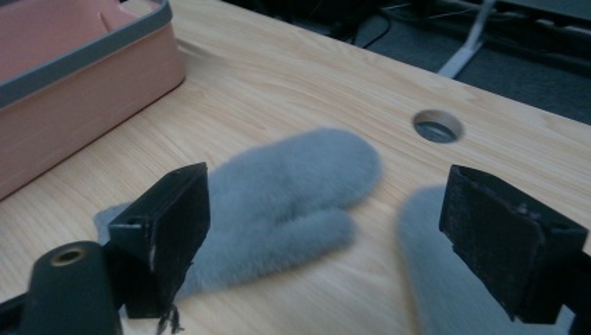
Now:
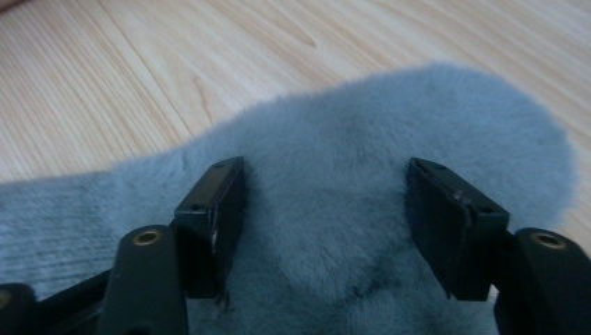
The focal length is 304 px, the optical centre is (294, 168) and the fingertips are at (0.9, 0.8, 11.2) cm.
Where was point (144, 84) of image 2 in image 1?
[181, 158]
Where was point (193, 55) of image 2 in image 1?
[204, 142]
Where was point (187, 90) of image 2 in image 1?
[202, 158]
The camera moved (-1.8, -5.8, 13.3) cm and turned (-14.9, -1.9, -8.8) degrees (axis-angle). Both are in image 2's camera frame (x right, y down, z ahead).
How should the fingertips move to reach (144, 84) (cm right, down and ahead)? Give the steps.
Same point in image 1: (181, 158)
Lens distortion: small
Without the rotation = (181, 158) rotated by (14.9, 1.9, 8.8) degrees = (196, 60)
Parallax in x = 196 - 144 = 52 px
Pixels from centre = 196 - 294 = -98 px
Depth = (focal length · move right - pixels from centre · move ahead) / parallax = (304 · (-1.8) - (-98) · 13.3) / 52 = (-547.2 - (-1303.4)) / 52 = 756.2 / 52 = 14.5 cm
Right of the camera = (x - centre x) · depth / focal length = (144 - 294) · 14.5 / 304 = -7.2 cm
Down from the camera = (y - centre y) · depth / focal length = (84 - 168) · 14.5 / 304 = -4.0 cm
Offset = (right, down, depth) - fingertips = (-7.2, -4.0, 14.5) - (0.9, 0.8, 11.2) = (-8.1, -4.8, 3.3) cm
Would closing now pinch that exact spot? no
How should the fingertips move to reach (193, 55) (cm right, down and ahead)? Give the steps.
Same point in image 1: (204, 142)
Lens distortion: small
Without the rotation = (204, 142) rotated by (14.9, 1.9, 8.8) degrees = (221, 46)
Parallax in x = 221 - 193 = 28 px
Pixels from centre = 221 - 294 = -73 px
Depth = (focal length · move right - pixels from centre · move ahead) / parallax = (304 · (-1.8) - (-73) · 13.3) / 28 = (-547.2 - (-970.9)) / 28 = 423.7 / 28 = 15.1 cm
Right of the camera = (x - centre x) · depth / focal length = (193 - 294) · 15.1 / 304 = -5.0 cm
Down from the camera = (y - centre y) · depth / focal length = (55 - 168) · 15.1 / 304 = -5.6 cm
Offset = (right, down, depth) - fingertips = (-5.0, -5.6, 15.1) - (0.9, 0.8, 11.2) = (-5.9, -6.4, 3.9) cm
Would closing now pinch that exact spot? no
